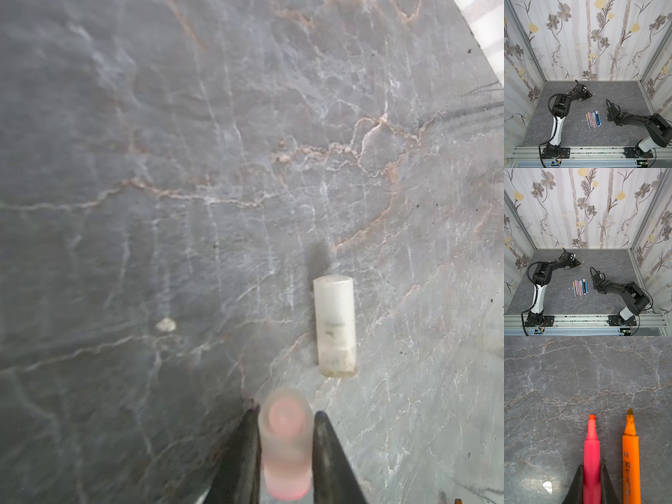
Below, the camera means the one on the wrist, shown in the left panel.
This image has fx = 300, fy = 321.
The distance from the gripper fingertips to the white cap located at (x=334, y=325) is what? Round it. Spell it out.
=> Four centimetres
